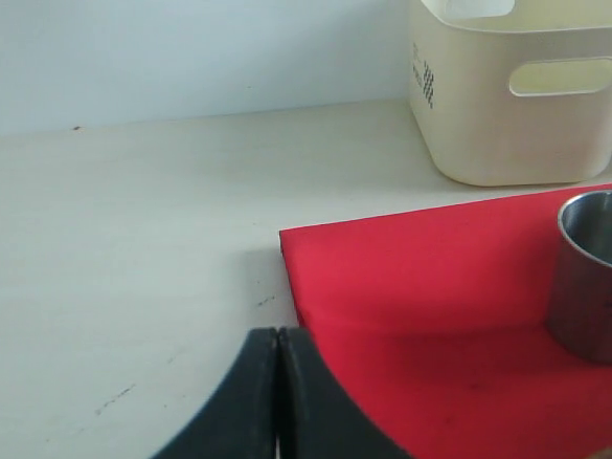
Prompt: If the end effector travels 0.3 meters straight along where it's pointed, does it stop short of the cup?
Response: nope

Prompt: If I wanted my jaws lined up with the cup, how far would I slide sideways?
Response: right 0.161 meters

